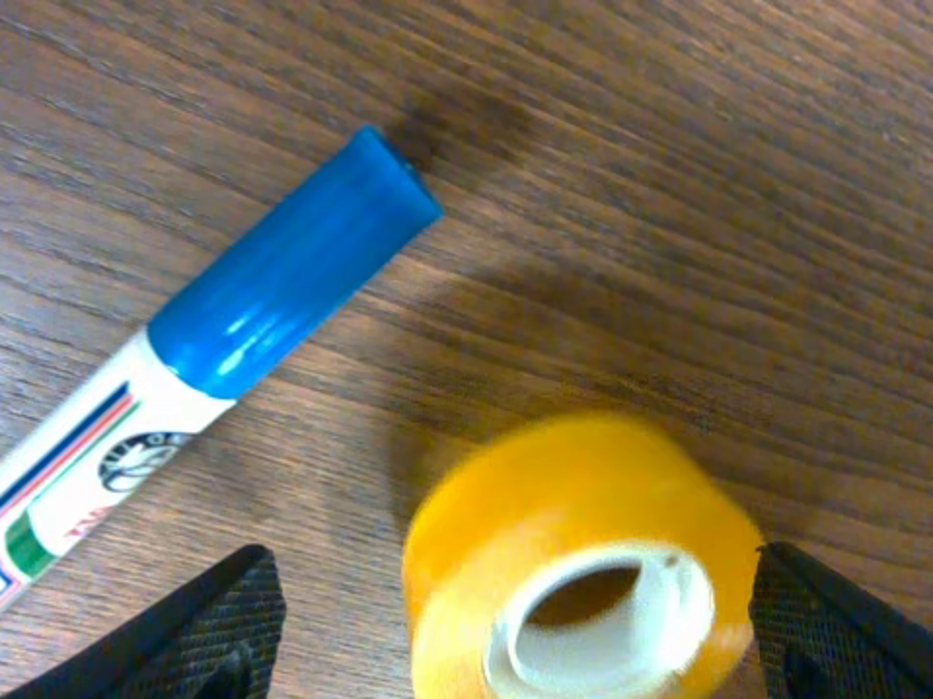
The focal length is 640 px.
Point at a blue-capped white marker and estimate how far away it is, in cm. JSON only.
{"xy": [318, 246], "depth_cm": 7.6}
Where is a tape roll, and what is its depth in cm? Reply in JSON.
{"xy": [583, 551], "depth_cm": 9.1}
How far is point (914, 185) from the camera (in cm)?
9.7
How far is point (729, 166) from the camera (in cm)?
9.2
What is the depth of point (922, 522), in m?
0.123
